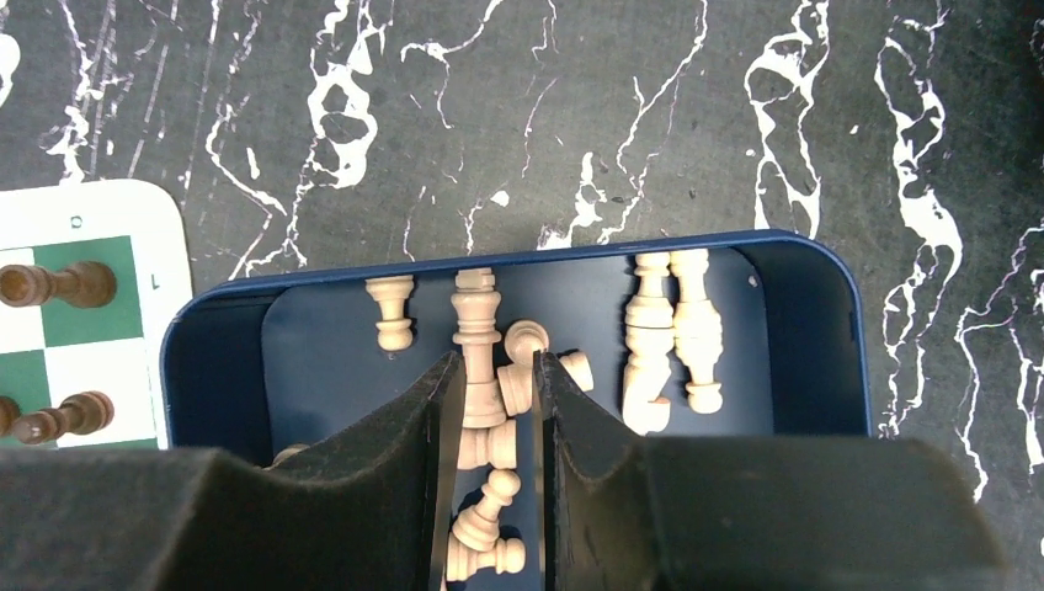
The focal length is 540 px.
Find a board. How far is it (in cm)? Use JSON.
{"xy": [74, 350], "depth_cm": 19.2}
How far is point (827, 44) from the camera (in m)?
0.192
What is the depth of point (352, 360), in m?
0.192
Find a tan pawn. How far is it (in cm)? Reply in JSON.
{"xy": [477, 526], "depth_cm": 18.2}
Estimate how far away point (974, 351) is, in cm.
19.7
